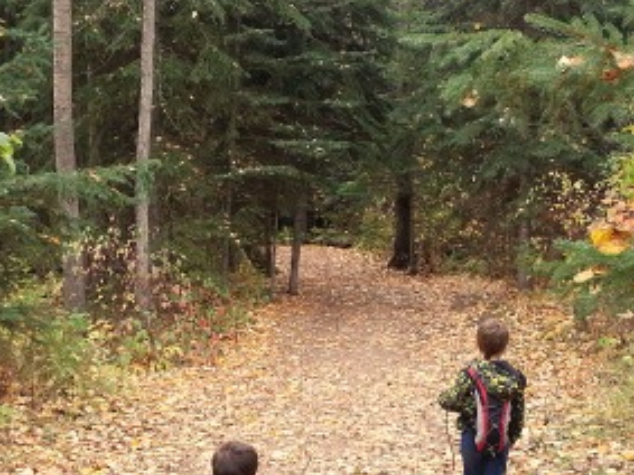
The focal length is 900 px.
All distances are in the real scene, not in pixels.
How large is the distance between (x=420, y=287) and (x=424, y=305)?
2902mm

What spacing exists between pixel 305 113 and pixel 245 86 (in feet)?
4.85

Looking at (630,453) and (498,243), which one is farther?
(498,243)

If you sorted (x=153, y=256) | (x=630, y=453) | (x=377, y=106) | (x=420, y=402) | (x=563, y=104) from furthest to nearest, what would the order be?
1. (x=377, y=106)
2. (x=153, y=256)
3. (x=420, y=402)
4. (x=630, y=453)
5. (x=563, y=104)

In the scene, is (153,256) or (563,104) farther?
(153,256)

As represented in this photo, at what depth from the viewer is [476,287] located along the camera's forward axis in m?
22.8

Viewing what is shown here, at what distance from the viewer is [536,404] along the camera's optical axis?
11.1m

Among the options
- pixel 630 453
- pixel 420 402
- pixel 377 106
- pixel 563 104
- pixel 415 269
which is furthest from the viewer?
pixel 415 269

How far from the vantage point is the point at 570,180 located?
740 inches

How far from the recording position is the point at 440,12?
829 inches

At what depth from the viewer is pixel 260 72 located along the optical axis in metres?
19.7

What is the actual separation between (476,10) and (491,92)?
55.2 feet

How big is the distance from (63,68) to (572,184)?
34.5 feet

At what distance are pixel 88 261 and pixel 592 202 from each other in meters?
10.3

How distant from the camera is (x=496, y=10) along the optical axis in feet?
65.5

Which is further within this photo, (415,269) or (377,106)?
(415,269)

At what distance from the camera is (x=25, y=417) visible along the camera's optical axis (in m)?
10.3

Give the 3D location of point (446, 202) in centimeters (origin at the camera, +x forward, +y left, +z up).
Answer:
(2490, -358, 94)

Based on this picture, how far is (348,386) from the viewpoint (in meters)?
13.2

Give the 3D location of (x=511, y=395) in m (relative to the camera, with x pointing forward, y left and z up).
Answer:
(6.76, -1.47, -1.20)

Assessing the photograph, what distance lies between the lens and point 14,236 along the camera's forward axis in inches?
395

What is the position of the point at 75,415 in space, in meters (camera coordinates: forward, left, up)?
(10.85, 2.97, -2.19)

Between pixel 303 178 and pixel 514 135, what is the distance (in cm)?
450
